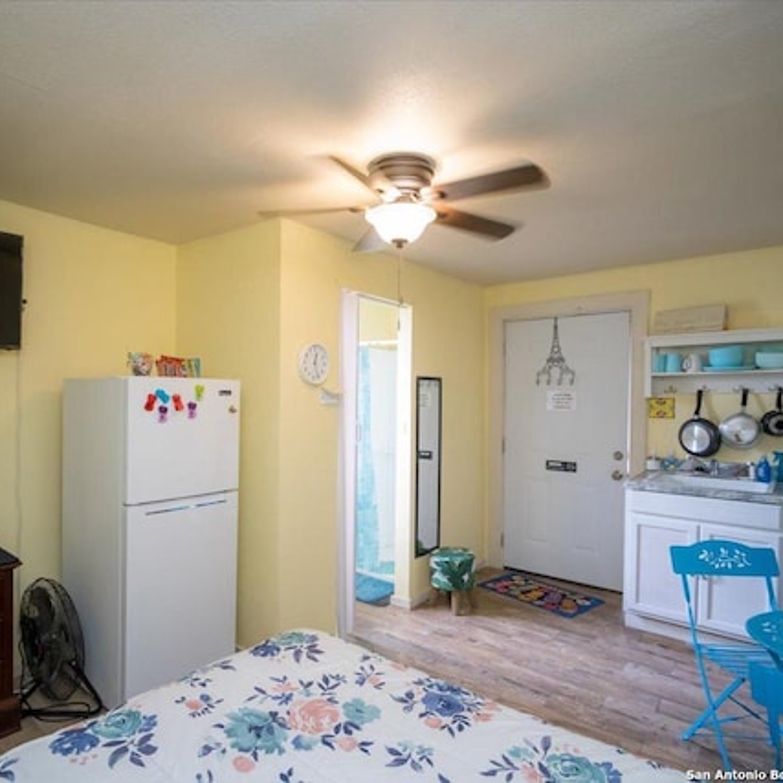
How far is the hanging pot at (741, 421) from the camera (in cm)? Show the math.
Edges: (743, 388), (743, 447)
Physical size ≈ 38.2 cm
Size in pixels = 447 − 388 = 59 px
Focal length ≈ 540 px
Depth = focal length × physical size ÷ size in pixels = 540 × 38.2 ÷ 59 = 349.6 cm
